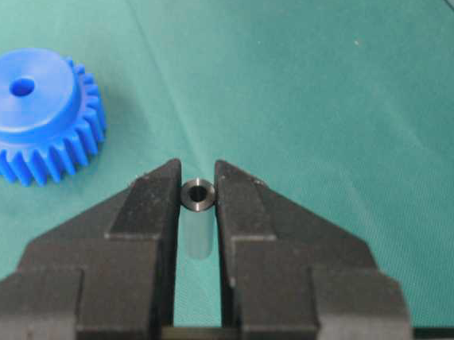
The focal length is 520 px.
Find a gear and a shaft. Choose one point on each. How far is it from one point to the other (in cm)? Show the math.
Gear: at (32, 116), depth ≈ 27.6 cm
Shaft: at (199, 194), depth ≈ 15.6 cm
Difference across the image ≈ 9.5 cm
Depth difference = 27.6 − 15.6 = 12.0 cm
Distance = √(difference across the image² + depth difference²) = √(9.5² + 12.0²) = 15.3 cm
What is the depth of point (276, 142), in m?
0.317
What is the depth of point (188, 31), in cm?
36.5
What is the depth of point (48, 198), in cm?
29.9
